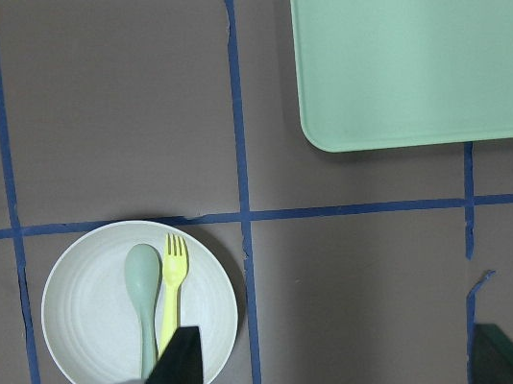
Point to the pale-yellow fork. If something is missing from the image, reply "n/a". [169, 297]
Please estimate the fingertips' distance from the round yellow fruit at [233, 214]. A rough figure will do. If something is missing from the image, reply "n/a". n/a
